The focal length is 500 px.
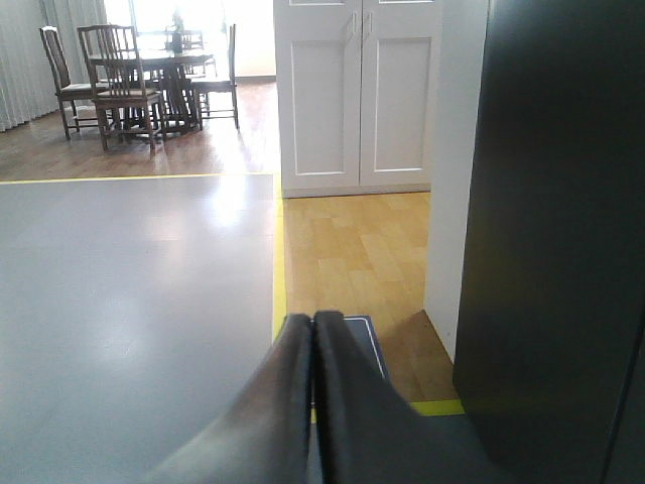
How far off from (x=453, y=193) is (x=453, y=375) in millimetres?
497

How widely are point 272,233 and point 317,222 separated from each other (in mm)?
239

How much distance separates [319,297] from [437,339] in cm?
46.2

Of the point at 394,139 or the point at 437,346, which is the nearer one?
the point at 437,346

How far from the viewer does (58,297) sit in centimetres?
195.3

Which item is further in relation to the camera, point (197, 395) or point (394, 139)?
point (394, 139)

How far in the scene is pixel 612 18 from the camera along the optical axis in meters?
0.608

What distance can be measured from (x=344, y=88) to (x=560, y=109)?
1.825 m

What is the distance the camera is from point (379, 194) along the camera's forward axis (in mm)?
2709

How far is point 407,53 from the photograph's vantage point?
2424 millimetres

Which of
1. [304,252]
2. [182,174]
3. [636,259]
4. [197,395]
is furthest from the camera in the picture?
[182,174]

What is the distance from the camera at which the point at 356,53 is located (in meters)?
2.410

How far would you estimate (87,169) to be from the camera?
3506mm

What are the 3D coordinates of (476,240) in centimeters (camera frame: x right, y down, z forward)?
(37.7, 3.8, 111.7)

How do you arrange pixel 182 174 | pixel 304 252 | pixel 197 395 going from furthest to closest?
pixel 182 174
pixel 304 252
pixel 197 395

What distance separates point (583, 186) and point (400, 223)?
5.426 ft

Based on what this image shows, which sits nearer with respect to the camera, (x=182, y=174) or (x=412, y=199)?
(x=412, y=199)

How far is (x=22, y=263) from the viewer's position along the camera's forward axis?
87.56 inches

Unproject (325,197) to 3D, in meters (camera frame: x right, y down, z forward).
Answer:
(0.084, -0.147, 2.710)

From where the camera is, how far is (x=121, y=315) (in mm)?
1821

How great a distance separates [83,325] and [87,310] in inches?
3.61

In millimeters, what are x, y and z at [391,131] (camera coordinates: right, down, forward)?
(428, -483, 2572)

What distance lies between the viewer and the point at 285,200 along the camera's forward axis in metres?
2.717
